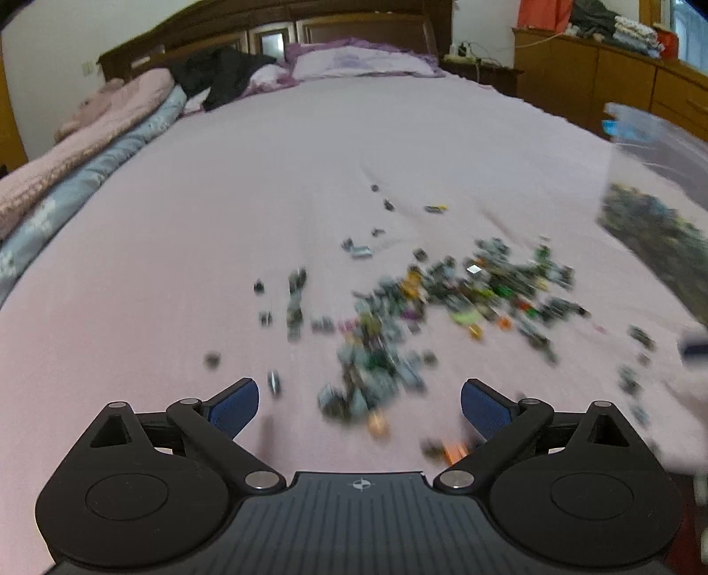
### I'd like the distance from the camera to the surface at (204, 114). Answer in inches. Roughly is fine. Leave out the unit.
40

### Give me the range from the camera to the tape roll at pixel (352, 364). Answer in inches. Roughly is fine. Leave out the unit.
Not in frame.

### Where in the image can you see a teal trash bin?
Not in frame.

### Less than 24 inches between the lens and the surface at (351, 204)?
Yes.

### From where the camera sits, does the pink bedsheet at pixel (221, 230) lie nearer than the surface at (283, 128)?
Yes.

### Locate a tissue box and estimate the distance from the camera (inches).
Not in this picture.

